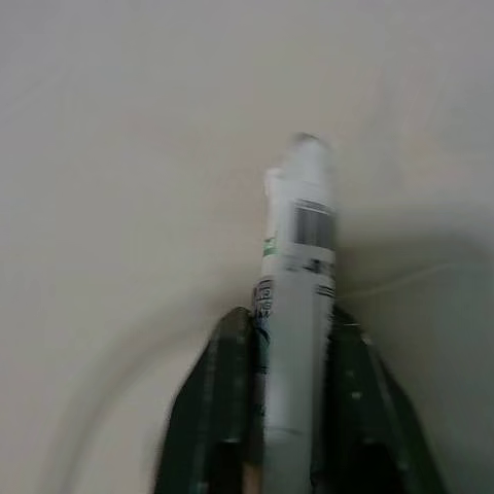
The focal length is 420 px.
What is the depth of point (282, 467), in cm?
7.3
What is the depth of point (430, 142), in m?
0.108
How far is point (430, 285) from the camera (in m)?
0.098
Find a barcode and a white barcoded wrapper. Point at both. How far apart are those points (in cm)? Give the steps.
Barcode: pixel (313, 223), depth ≈ 9.0 cm
White barcoded wrapper: pixel (295, 298), depth ≈ 8.3 cm
Offset in the image plane ≈ 1.6 cm
Depth offset = 9.0 - 8.3 = 0.7 cm
Distance = √(offset in the image plane² + depth offset²) = √(1.6² + 0.7²) = 1.7 cm
